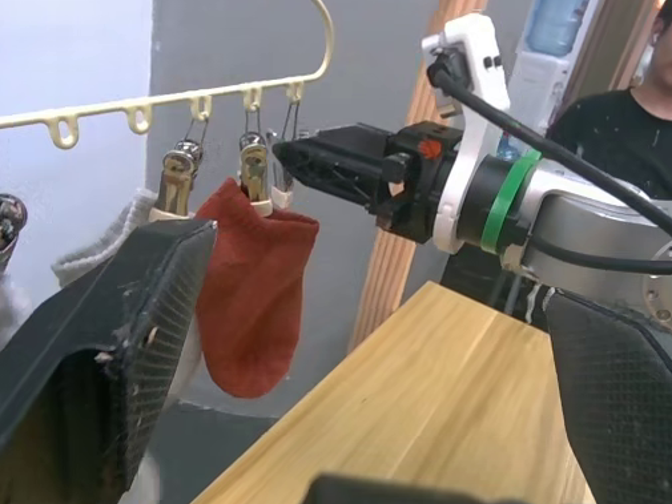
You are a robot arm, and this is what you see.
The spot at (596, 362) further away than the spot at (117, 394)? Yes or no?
yes
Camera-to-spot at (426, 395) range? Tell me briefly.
The spot at (426, 395) appears at a camera distance of 0.513m.
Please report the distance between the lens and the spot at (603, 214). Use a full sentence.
From where the picture was taken, the spot at (603, 214) is about 0.229m away.
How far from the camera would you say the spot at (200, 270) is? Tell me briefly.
The spot at (200, 270) lies at roughly 0.093m from the camera.
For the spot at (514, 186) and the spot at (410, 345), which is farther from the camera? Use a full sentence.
Looking at the spot at (514, 186) and the spot at (410, 345), the one further back is the spot at (410, 345).
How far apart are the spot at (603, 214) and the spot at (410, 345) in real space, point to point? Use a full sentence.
The distance from the spot at (603, 214) to the spot at (410, 345) is 0.380m.
